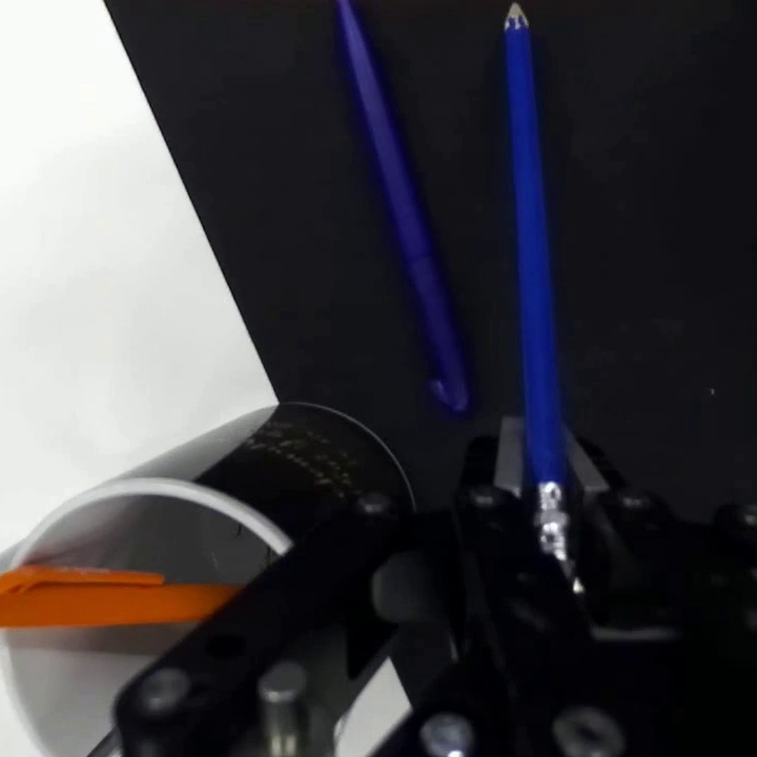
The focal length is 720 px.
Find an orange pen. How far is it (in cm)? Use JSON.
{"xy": [41, 595], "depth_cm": 16.9}
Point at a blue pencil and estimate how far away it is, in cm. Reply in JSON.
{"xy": [546, 443], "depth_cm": 15.0}
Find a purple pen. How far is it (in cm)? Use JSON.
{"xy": [391, 161], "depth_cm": 23.2}
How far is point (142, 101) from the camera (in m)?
0.253
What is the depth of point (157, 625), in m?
0.210
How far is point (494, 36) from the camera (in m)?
0.228
